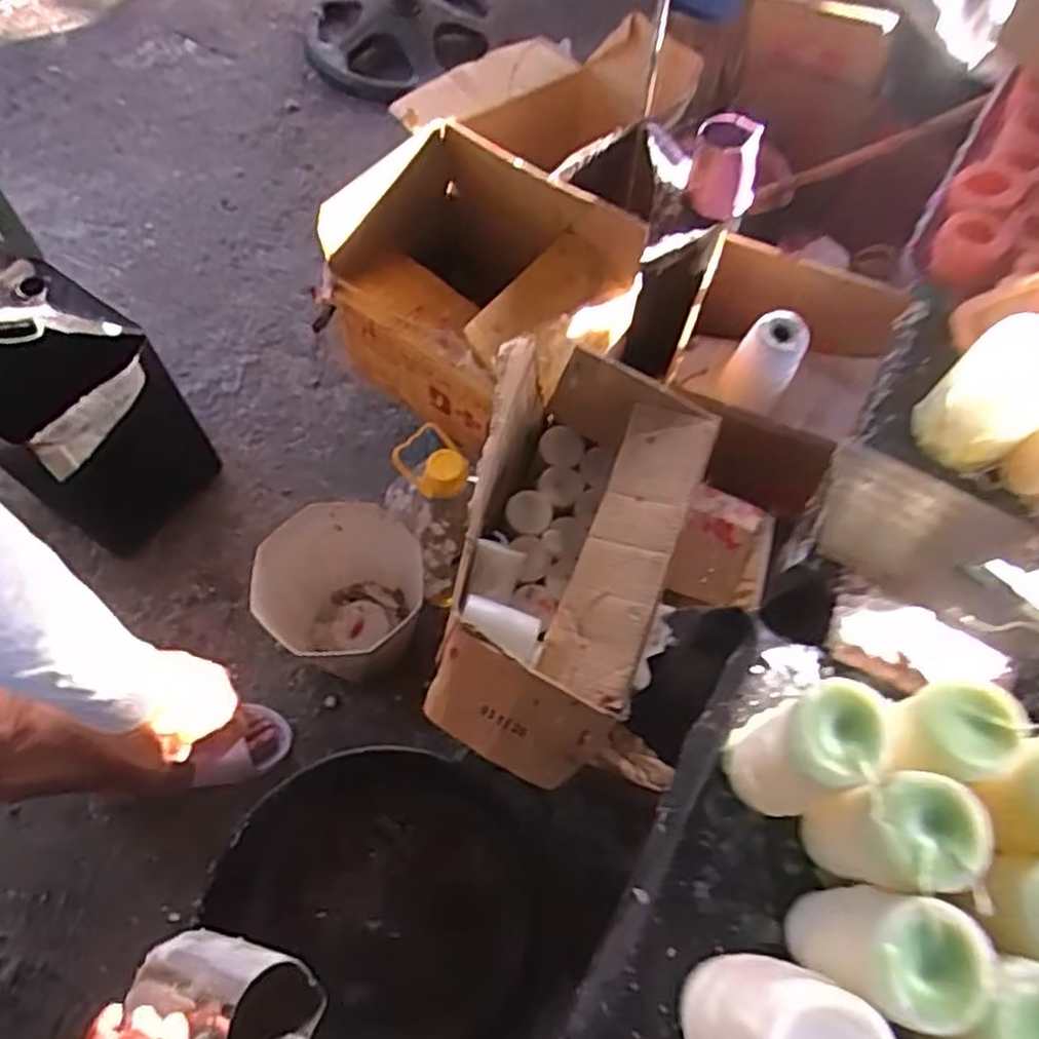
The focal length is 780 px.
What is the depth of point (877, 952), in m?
0.346
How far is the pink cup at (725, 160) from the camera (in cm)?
115.7
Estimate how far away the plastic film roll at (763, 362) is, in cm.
115.0
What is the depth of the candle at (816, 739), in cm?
42.0
